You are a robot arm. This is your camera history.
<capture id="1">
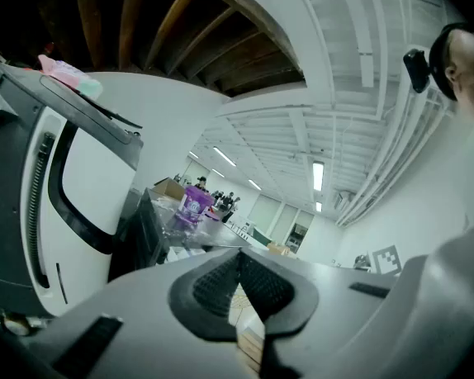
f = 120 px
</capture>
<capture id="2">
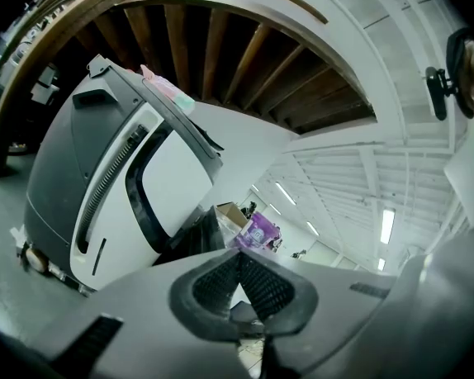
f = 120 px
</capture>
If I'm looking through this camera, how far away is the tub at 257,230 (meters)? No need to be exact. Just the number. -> 0.55
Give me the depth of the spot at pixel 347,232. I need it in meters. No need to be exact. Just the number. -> 3.07
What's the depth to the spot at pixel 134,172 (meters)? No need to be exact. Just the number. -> 0.29
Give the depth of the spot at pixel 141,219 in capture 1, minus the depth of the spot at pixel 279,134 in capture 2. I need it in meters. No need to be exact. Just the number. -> -1.30
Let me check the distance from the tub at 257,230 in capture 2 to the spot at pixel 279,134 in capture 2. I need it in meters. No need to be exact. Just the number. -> 1.76
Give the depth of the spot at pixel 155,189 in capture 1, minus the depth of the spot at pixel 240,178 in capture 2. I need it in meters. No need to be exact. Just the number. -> -0.63
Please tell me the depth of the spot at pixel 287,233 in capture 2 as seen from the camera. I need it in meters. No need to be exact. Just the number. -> 6.06
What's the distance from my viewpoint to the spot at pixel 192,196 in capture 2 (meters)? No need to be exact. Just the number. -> 0.43
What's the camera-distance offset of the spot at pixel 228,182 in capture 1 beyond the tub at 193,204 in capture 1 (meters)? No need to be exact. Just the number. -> 5.33
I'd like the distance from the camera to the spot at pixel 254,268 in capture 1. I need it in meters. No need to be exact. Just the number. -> 0.08
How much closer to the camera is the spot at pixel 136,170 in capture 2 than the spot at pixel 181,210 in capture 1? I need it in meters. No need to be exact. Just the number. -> 0.29
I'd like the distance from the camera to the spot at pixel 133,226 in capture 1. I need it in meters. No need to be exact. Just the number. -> 0.58
